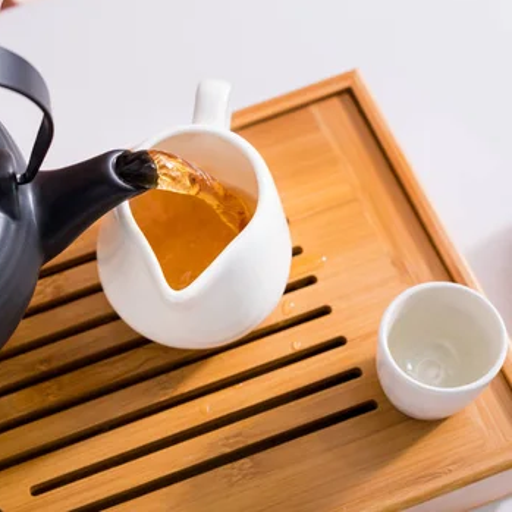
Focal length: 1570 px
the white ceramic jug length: 110 millimetres.
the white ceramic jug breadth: 79 millimetres.
